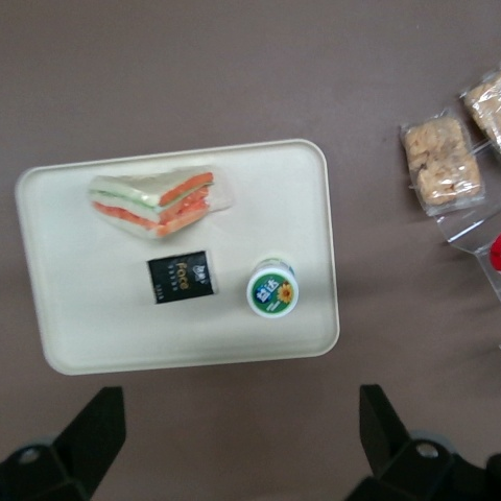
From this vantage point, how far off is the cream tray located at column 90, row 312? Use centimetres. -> Approximately 51.3 centimetres.
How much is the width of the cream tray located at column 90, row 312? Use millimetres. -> Something like 268 millimetres.
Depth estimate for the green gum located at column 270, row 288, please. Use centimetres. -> The depth is 42.1 centimetres.
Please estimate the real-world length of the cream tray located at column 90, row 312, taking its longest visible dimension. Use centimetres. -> around 38.5 centimetres
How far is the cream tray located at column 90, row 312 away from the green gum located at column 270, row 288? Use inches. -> Straight line: 9.9 inches.
